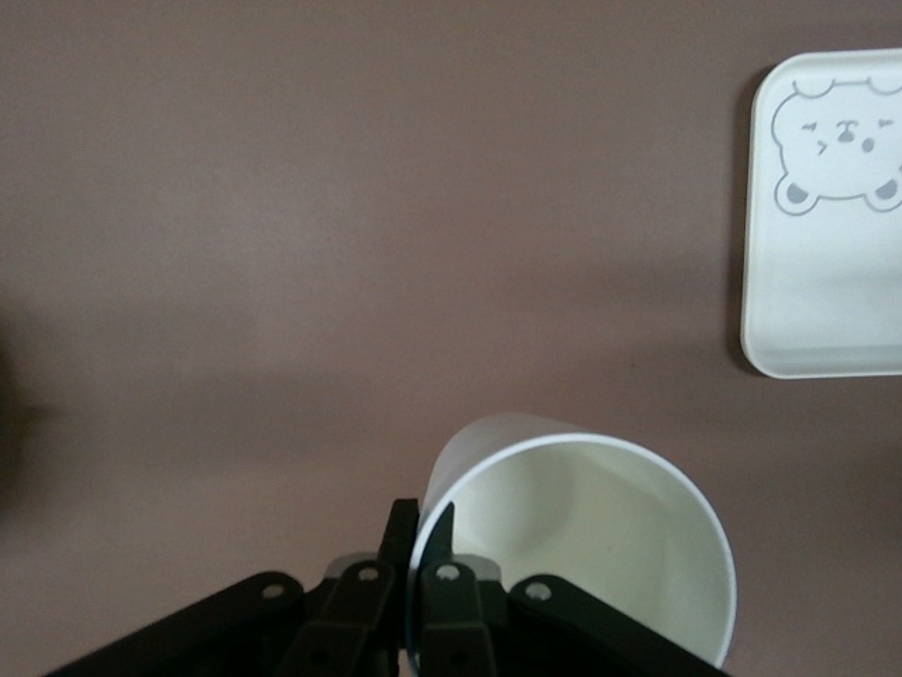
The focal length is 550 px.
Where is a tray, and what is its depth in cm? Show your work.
Pixel: (825, 282)
Endpoints: (820, 52), (820, 377)
Span in pixels = 377 − 52 = 325 px
True span ≈ 22.2 cm
Depth = focal length × true span ÷ span in pixels = 550 × 22.2 ÷ 325 = 37.6 cm
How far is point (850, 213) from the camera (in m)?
0.383
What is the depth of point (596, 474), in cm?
19.3
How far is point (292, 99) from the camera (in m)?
0.381
